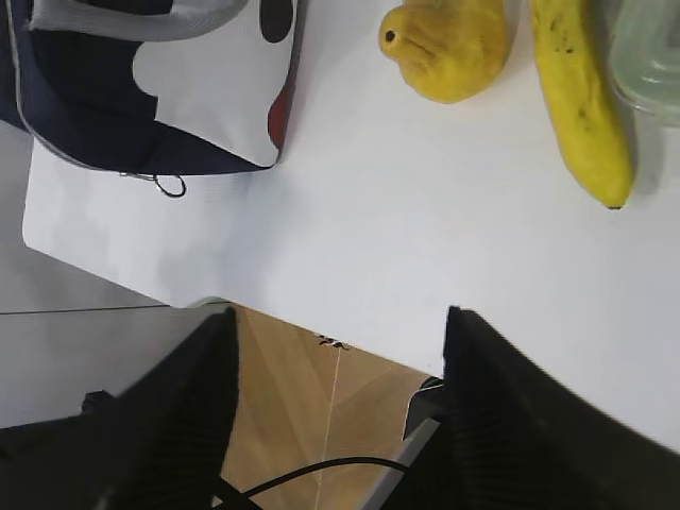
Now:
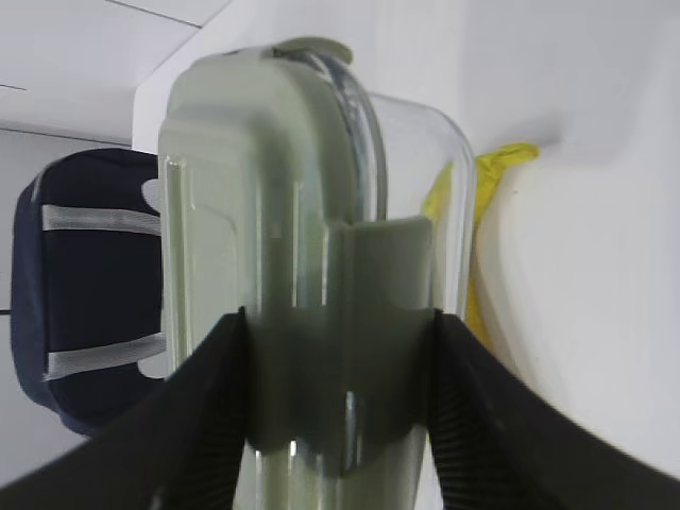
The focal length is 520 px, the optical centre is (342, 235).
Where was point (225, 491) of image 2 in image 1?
on the gripper
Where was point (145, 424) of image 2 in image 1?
on the gripper
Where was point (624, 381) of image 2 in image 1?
out of view
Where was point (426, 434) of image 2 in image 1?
on the gripper
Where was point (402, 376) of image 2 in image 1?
moved
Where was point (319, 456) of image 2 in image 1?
out of view
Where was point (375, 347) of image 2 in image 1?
out of view
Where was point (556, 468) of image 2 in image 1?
on the gripper
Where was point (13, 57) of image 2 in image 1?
out of view
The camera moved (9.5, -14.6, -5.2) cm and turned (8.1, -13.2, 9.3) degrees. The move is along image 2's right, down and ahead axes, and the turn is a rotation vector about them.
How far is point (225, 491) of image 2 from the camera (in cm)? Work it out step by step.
In image 1: it moves with the camera, so can't triangulate
Estimated depth ≈ 9.0 cm
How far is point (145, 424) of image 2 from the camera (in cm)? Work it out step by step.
In image 1: it moves with the camera, so can't triangulate
Estimated depth ≈ 7.5 cm
